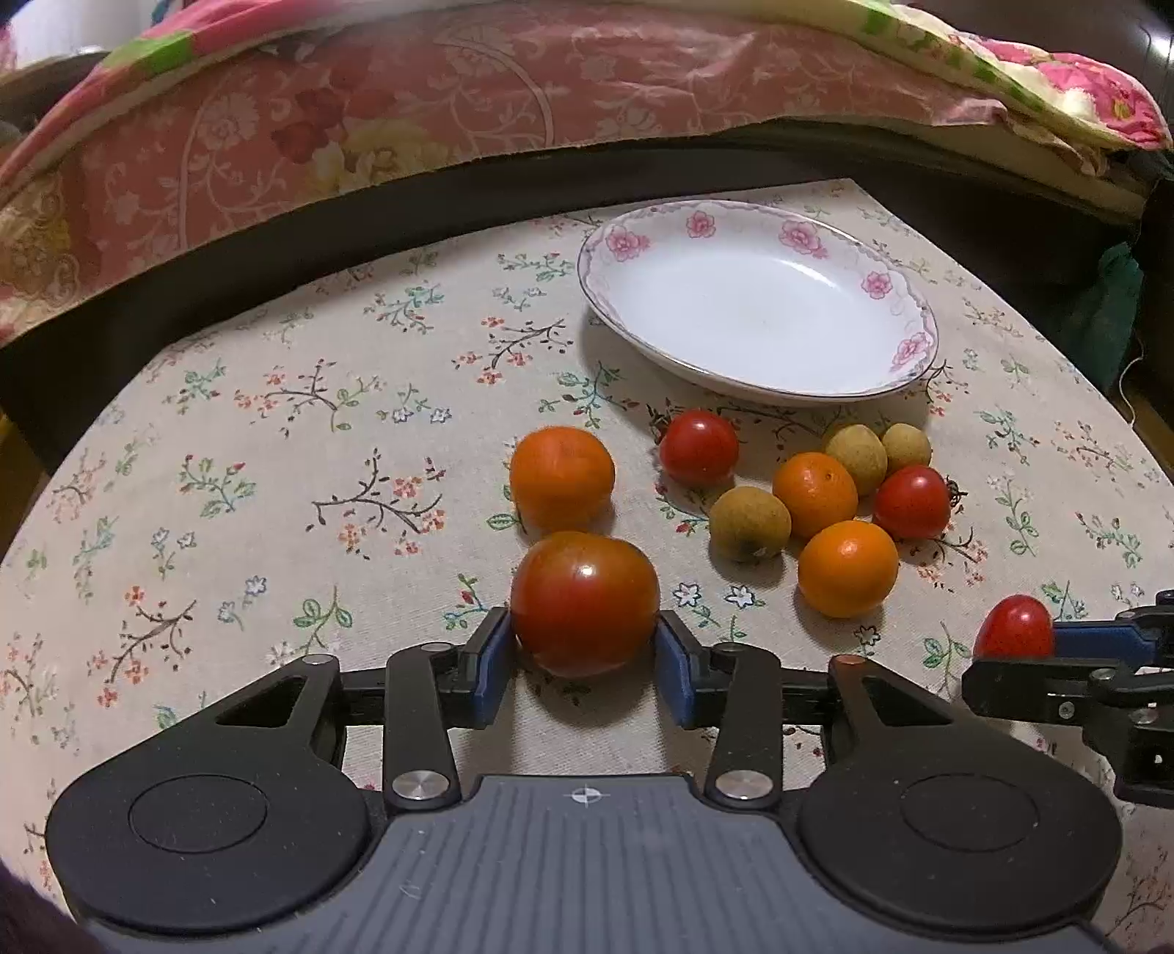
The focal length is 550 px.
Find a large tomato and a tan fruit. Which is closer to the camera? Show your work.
Large tomato: at (585, 597), depth ≈ 13.2 cm
Tan fruit: at (748, 518), depth ≈ 17.1 cm
Comparison: 13.2 < 17.1
Closer: large tomato
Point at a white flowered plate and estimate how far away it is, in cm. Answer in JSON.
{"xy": [760, 303], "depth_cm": 26.9}
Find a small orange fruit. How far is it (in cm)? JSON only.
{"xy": [817, 488], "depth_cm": 17.5}
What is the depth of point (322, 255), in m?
0.30
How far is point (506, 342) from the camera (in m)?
0.26
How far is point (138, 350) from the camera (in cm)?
28.2
